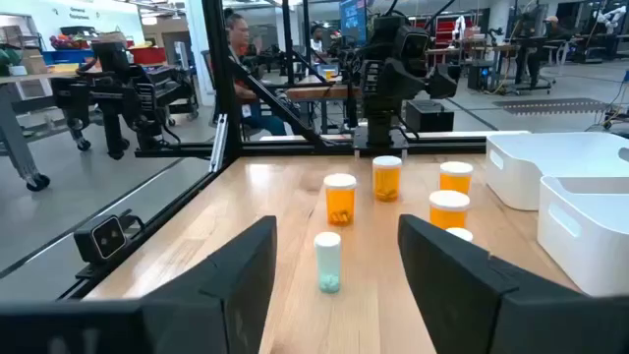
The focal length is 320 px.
### Along the gripper's forward direction, how far do the fingertips have left to the white round cap at (450, 201)? (in millimeters) Just the number.
254

### how much left or right till im lined up with the white round cap at (450, 201)
(in millimeters)
right: 153

